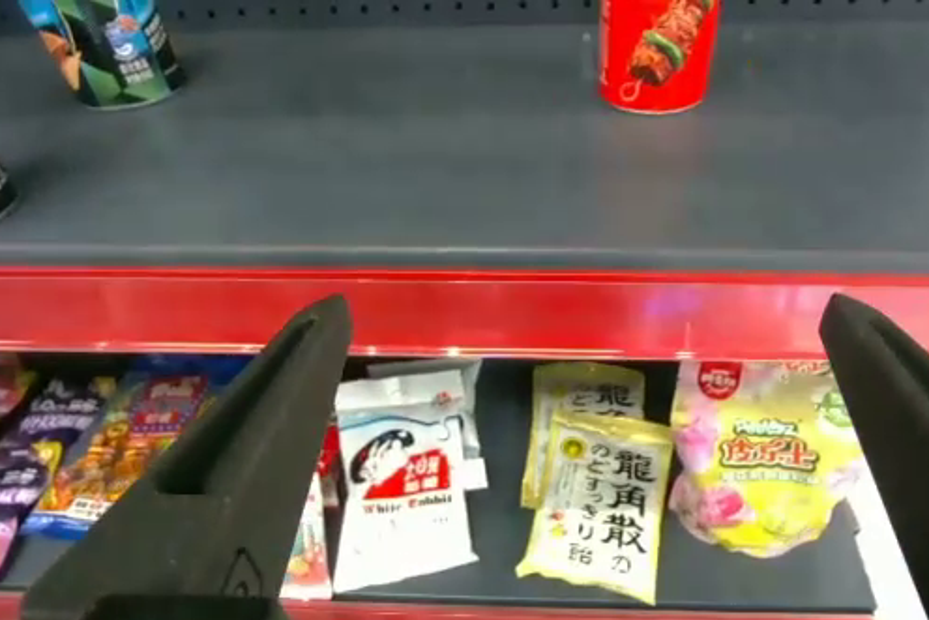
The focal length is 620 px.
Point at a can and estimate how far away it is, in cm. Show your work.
Pixel: (656, 30)
Endpoints: (602, 57), (710, 57)
Span in the image = 710 - 602 = 108 px
True span ≈ 6.2 cm
Distance from the camera = focal length · true span / span in the image = 620 · 6.2 / 108 = 35.6 cm
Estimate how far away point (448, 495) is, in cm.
62.9
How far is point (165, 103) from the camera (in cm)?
39.8
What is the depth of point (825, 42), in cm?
44.6
